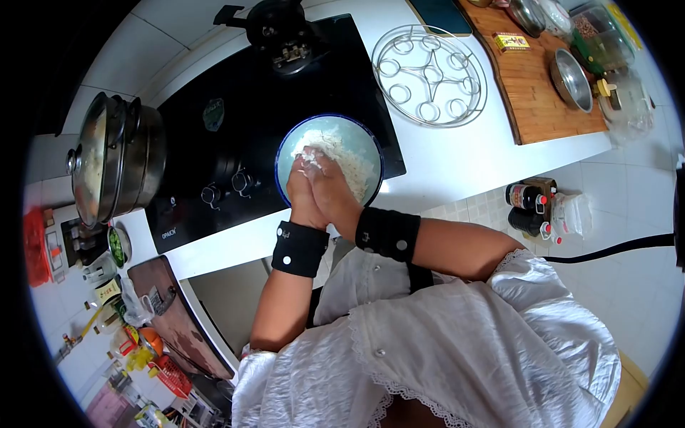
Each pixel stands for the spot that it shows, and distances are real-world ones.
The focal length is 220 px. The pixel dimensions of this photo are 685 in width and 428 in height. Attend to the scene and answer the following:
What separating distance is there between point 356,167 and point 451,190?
0.726 ft

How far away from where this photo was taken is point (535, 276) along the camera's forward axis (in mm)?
149

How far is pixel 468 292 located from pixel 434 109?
1.272ft

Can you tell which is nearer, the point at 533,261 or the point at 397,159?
the point at 533,261

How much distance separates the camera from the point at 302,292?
0.255 m

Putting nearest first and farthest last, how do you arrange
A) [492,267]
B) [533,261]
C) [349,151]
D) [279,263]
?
[533,261] → [492,267] → [279,263] → [349,151]

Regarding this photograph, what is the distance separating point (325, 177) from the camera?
262mm

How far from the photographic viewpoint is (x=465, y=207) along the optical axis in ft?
4.134

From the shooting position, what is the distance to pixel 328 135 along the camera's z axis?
375 mm

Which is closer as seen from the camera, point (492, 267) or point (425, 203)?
point (492, 267)

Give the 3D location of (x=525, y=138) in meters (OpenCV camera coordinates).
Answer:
(0.405, -0.193, 0.391)

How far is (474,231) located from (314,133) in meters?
0.303

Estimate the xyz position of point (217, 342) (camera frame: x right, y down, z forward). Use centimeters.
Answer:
(-47.8, 42.0, 53.8)

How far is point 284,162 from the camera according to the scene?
0.364 meters

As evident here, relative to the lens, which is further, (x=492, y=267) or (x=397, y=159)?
(x=397, y=159)

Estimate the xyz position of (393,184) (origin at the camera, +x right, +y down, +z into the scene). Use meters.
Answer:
(0.070, -0.068, 0.436)

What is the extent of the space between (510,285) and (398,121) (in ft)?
1.192

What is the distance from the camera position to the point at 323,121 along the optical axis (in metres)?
0.345

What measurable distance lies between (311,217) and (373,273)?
11.0 cm

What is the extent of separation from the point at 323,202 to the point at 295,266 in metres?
0.082

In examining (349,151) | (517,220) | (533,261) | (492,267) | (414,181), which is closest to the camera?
(533,261)

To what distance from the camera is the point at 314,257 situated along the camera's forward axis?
0.885 ft

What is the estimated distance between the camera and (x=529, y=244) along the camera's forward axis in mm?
1333
